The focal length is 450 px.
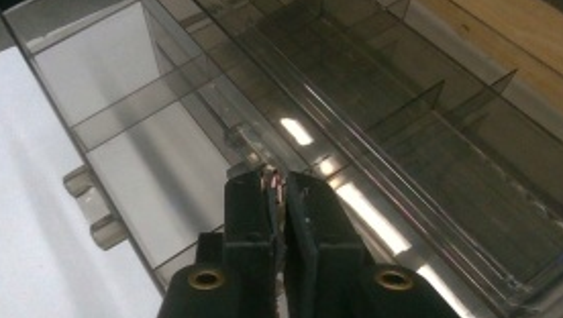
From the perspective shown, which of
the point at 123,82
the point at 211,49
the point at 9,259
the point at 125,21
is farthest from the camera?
the point at 125,21

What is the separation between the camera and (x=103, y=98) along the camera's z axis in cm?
28.7

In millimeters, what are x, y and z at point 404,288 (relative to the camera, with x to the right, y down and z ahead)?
(19, 20, 71)

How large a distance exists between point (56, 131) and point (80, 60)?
2.50 inches

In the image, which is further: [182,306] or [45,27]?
[45,27]

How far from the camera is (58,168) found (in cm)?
25.7

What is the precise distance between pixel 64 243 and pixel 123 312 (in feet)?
0.18

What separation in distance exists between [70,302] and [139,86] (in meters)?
0.15

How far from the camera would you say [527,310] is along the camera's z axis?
0.12 m

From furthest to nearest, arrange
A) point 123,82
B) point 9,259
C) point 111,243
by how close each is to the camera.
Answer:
point 123,82 > point 9,259 > point 111,243

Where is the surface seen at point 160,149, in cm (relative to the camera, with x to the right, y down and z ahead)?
(-7.5, -0.6, 26.7)

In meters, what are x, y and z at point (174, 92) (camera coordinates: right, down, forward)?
(-0.070, -0.043, 0.284)

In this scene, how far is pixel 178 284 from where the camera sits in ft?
0.22

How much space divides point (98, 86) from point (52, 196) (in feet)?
0.28

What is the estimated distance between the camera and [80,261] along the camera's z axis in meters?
0.23

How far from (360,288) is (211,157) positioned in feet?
0.67

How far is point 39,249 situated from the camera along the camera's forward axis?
227 mm

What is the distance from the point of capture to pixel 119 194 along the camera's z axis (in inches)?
9.79

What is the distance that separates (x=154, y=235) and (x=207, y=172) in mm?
49

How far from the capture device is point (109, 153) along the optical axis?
0.26 meters

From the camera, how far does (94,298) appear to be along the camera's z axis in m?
0.21

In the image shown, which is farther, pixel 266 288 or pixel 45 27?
pixel 45 27

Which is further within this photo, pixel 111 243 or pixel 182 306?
pixel 111 243
